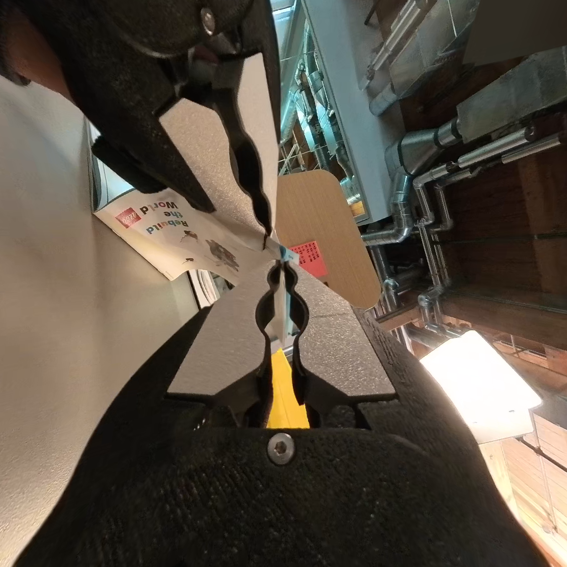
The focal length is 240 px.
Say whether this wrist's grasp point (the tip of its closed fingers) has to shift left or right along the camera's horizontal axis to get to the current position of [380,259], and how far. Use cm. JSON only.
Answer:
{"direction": "right", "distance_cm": 148.0}

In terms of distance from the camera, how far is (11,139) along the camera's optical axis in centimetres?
13.5

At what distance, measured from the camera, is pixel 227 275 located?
224 millimetres

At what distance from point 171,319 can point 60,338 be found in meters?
0.14

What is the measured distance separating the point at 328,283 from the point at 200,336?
447 mm

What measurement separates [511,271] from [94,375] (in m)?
3.64

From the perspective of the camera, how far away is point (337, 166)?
4.22 meters

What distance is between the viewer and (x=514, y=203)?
2.37 metres

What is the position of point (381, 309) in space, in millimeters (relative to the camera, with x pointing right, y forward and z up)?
(1834, 4443, -488)

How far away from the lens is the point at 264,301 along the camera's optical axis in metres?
0.10

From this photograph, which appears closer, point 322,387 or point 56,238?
point 322,387

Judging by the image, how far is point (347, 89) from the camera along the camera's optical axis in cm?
275.2

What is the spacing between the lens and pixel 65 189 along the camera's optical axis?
0.17 m

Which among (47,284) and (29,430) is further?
(47,284)

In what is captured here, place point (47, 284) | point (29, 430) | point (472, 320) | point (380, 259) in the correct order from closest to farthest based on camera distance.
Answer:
point (29, 430), point (47, 284), point (472, 320), point (380, 259)

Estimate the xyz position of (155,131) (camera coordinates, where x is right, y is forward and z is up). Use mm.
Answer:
(-43, 79, 51)

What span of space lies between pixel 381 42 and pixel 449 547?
4054 millimetres

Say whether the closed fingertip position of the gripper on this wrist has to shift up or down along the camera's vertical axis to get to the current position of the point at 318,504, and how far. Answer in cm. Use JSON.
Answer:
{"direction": "down", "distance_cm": 5.3}

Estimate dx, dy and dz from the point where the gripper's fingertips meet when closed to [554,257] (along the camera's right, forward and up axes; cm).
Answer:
(229.8, 186.2, 20.5)

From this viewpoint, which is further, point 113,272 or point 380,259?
point 380,259

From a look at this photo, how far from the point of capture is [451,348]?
2.365 feet

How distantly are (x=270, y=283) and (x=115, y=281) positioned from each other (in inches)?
5.53

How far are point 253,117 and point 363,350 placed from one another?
114mm

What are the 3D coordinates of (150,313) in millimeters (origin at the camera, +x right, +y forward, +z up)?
(-122, 219, -28)

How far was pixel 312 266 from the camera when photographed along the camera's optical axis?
504 millimetres

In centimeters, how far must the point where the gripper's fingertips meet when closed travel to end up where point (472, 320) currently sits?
333.3

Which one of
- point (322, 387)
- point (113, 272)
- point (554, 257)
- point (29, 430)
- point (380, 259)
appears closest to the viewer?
point (322, 387)
